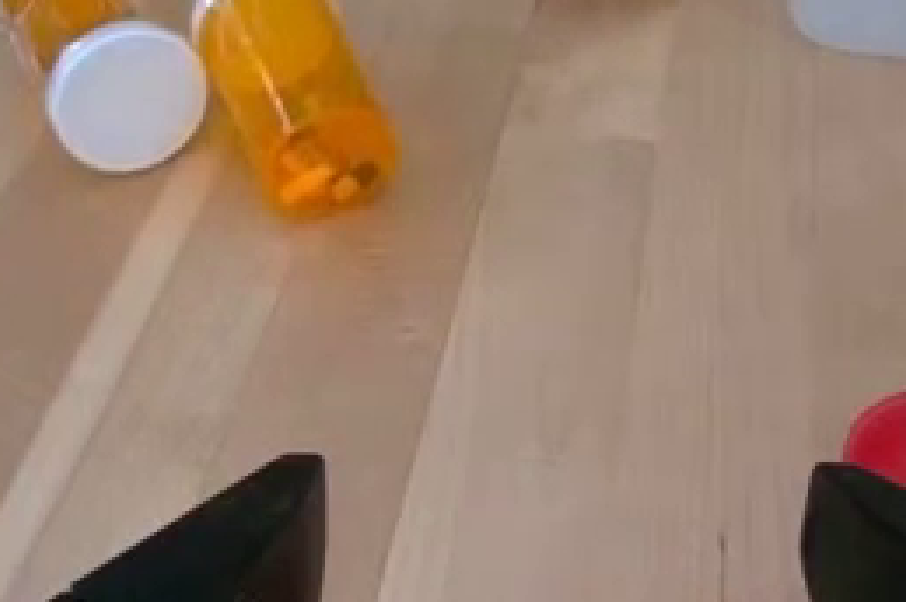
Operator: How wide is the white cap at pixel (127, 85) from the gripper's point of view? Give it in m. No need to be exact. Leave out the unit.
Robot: 0.04
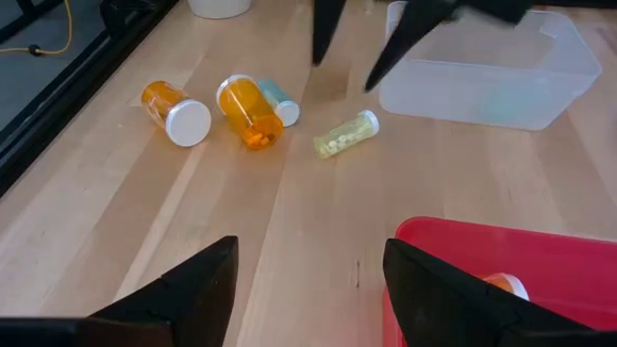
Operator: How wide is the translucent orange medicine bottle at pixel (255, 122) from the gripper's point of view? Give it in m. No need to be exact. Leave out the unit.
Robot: 0.04
